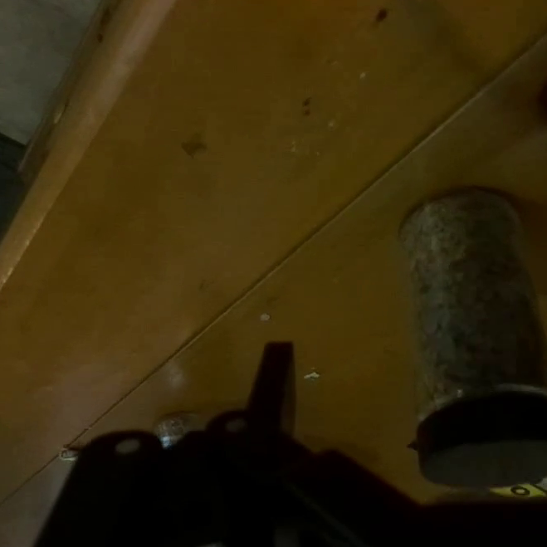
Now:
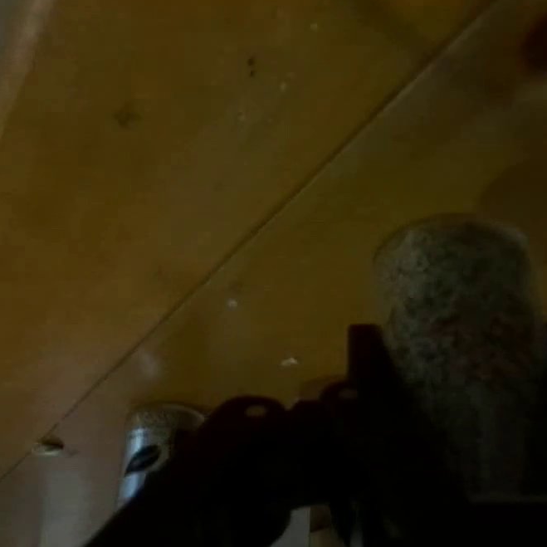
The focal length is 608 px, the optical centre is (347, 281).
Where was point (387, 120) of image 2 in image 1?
[418, 157]
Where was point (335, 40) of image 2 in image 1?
[379, 89]
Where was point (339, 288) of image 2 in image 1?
[363, 305]
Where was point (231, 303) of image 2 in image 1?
[262, 316]
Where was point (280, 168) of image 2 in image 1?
[321, 195]
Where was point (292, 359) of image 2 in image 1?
[315, 374]
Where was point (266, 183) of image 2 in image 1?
[307, 207]
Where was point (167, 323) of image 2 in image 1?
[202, 333]
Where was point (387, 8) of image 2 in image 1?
[425, 64]
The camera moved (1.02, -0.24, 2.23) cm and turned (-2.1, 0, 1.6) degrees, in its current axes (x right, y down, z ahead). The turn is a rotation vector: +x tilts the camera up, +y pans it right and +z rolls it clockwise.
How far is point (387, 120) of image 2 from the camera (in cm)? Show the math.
Same point in image 1: (418, 157)
Lens distortion: small
Without the rotation = (418, 157) rotated by (2.1, 0, -1.6) degrees = (415, 132)
Disparity in x = 415 − 387 = 28 px
Pixels from centre = 415 − 347 = 68 px
Depth = (focal length × move right − pixels from centre × move ahead) / disparity = (608 × 1.02 − 68 × 2.23) / 28 = (620.16 − 151.64) / 28 = 468.52 / 28 = 16.7 cm
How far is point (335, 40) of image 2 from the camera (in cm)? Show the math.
Same point in image 1: (379, 89)
Lens distortion: small
Without the rotation = (379, 89) rotated by (2.1, 0, -1.6) degrees = (374, 63)
Disparity in x = 374 − 335 = 39 px
Pixels from centre = 374 − 347 = 27 px
Depth = (focal length × move right − pixels from centre × move ahead) / disparity = (608 × 1.02 − 27 × 2.23) / 39 = (620.16 − 60.21) / 39 = 559.95 / 39 = 14.4 cm
